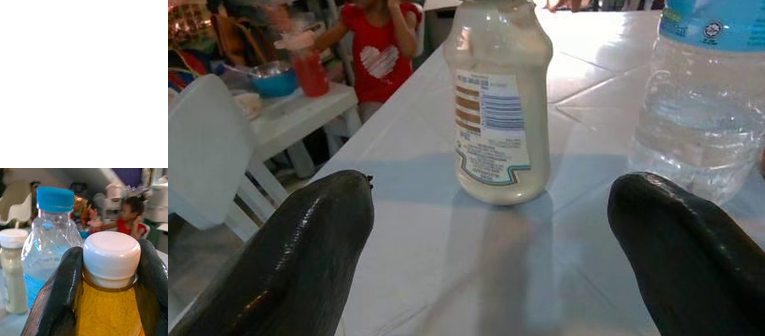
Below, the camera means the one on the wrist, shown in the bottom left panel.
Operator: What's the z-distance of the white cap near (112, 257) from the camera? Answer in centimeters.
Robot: 7.1 centimeters.
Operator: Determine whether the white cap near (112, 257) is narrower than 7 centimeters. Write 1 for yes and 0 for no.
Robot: 1
